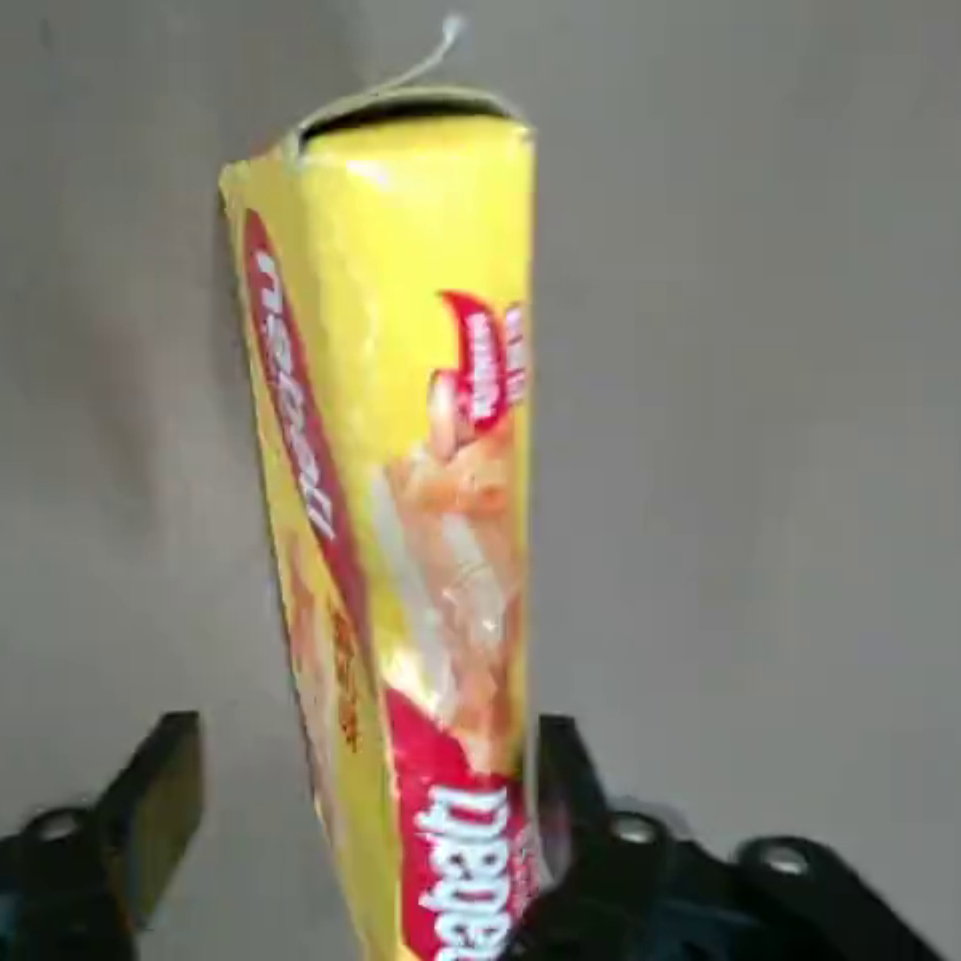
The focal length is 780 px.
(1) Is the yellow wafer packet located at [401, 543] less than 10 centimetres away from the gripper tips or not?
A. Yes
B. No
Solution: A.
